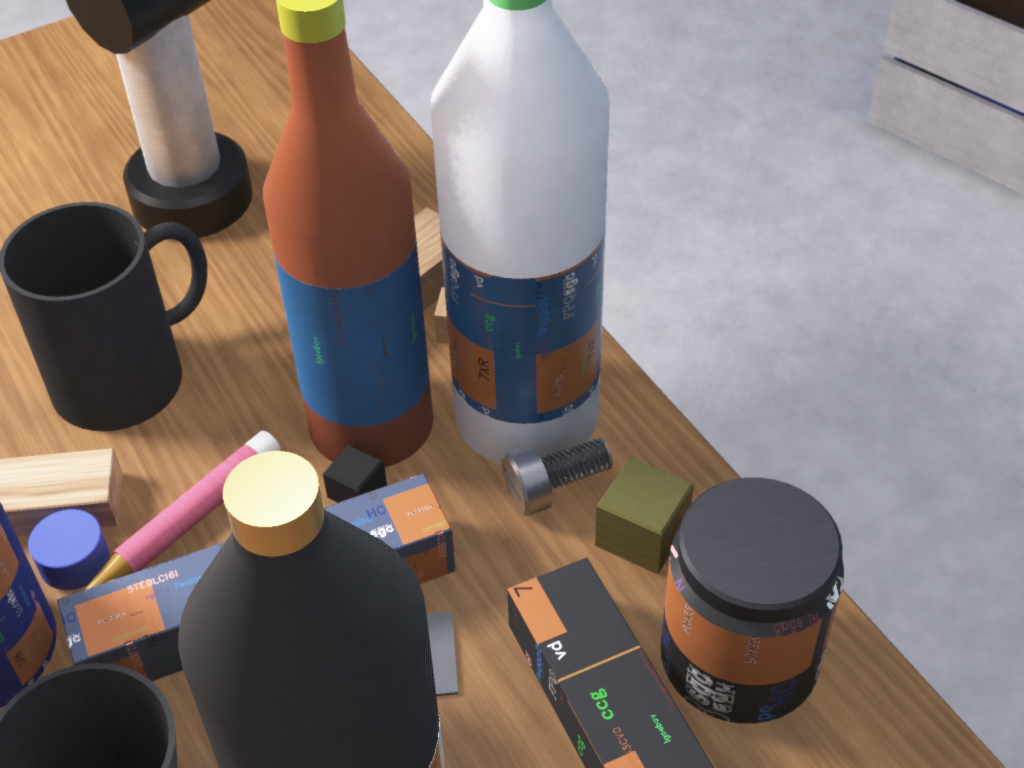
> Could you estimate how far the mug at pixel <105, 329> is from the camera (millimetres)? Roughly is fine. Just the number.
822
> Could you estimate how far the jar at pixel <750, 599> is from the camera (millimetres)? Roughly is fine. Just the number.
665
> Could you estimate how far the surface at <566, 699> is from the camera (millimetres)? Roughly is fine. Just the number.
716
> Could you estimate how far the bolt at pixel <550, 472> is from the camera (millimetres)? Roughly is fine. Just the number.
822
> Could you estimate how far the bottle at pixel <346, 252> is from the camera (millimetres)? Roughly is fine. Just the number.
728
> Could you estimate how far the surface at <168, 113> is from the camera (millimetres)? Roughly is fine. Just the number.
933
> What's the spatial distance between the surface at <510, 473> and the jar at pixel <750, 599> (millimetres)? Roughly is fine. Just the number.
196
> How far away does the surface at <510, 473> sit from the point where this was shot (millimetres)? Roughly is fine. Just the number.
821
